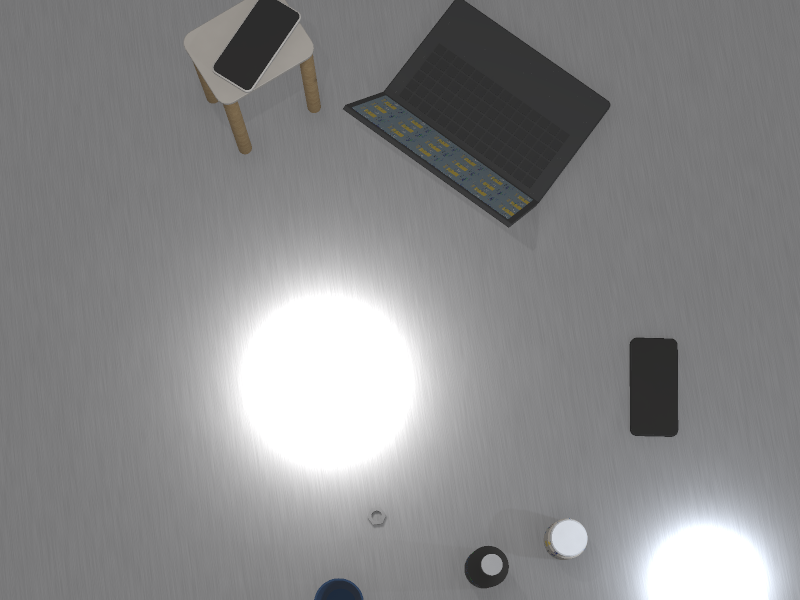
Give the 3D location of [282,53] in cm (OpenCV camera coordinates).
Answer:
(-17.3, -36.3, 238.9)

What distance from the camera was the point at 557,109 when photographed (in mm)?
2644

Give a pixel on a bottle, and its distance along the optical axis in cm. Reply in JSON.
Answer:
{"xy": [486, 567], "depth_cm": 228.8}

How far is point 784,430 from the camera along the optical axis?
8.389 feet

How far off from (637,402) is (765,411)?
20.4 centimetres

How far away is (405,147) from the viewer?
8.075 ft

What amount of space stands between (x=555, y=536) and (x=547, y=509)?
0.107 metres

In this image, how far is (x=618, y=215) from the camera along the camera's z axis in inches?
103.26

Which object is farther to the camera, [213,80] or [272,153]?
[272,153]

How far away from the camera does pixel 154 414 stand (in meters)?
2.561

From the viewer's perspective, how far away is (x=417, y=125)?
259.5cm

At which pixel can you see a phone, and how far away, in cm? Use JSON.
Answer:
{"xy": [256, 43], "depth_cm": 238.3}

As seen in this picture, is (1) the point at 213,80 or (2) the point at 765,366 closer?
(1) the point at 213,80

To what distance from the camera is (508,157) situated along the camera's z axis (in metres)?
2.628

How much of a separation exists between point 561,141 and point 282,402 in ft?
2.025

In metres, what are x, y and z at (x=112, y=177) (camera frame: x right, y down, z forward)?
(-0.467, -0.199, 2.634)

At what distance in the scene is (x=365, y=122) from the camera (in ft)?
8.098

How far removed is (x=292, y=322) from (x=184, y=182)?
291 millimetres
